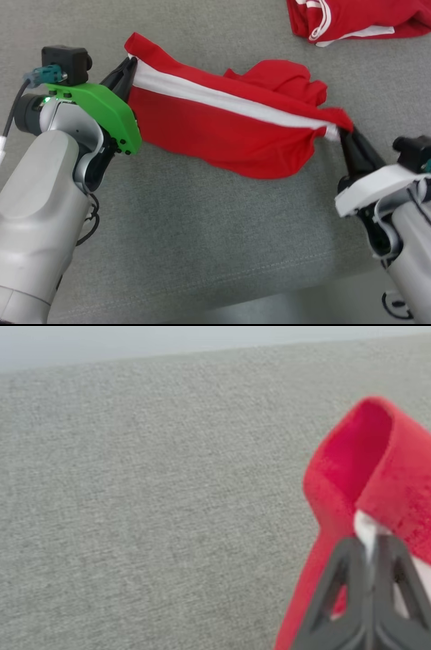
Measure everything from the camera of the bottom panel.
Q1. Looking at this photo, what's the depth of pixel (264, 442)? Measure in cm. Format: JSON
A1. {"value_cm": 24.8}

Q2. Looking at this photo, what's the depth of pixel (85, 515)? Measure in cm. Format: JSON
A2. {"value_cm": 21.7}

Q3. Looking at this photo, what's the depth of pixel (332, 376)? Measure in cm. Format: JSON
A3. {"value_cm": 29.0}

Q4. Looking at this photo, what's the depth of pixel (287, 402)? Measure in cm. Format: JSON
A4. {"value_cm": 27.1}

Q5. Looking at this photo, what's the depth of pixel (423, 410)? Measure in cm. Format: JSON
A5. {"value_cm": 26.8}

Q6. Looking at this photo, what's the depth of pixel (204, 508)? Measure in cm. Format: JSON
A6. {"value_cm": 21.9}

